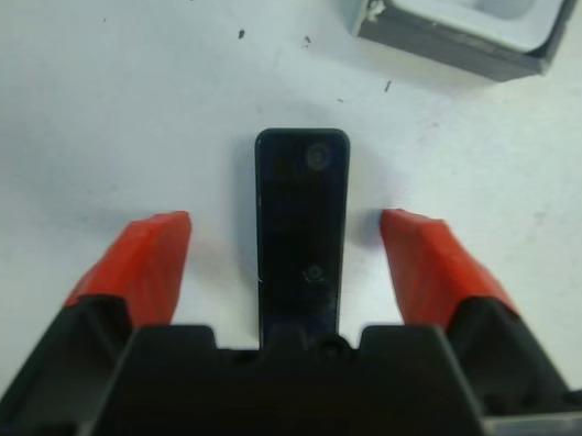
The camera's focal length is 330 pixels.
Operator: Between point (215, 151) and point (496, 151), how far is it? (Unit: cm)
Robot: 9.5
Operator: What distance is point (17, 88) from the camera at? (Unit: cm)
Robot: 11.1
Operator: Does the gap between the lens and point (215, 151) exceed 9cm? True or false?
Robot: True.
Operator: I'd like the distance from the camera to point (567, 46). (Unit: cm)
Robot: 10.7
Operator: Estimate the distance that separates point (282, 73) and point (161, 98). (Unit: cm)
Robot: 4.1
